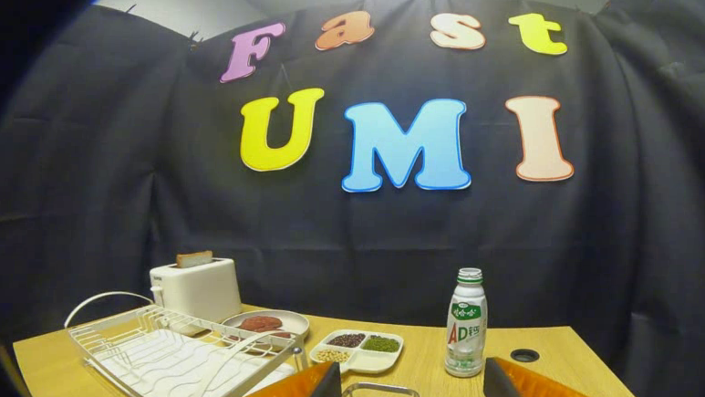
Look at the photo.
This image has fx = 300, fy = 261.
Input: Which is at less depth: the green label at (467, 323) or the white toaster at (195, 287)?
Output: the green label
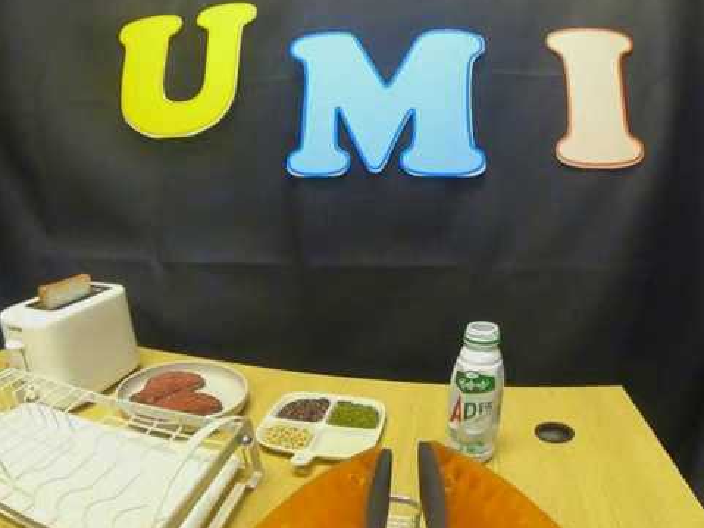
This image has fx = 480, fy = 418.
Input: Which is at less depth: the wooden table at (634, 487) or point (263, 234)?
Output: the wooden table at (634, 487)
